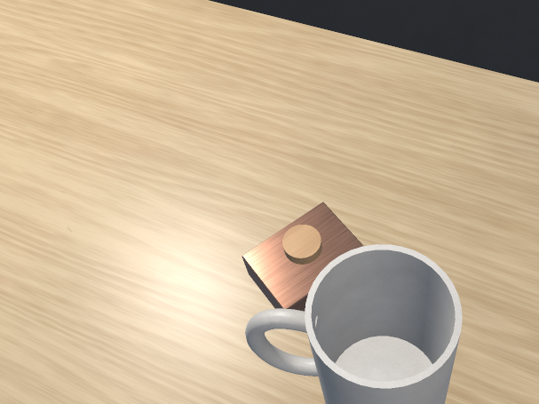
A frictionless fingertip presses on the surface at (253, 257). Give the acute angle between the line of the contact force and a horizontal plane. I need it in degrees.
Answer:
around 90°
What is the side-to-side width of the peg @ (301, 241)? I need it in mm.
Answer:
around 24 millimeters
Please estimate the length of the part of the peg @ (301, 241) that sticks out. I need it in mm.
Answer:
around 8 millimeters
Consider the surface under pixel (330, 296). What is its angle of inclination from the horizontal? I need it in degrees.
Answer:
around 90°
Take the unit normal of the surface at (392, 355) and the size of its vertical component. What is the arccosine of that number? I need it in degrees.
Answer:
around 0°
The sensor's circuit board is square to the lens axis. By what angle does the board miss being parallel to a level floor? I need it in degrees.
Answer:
around 34°
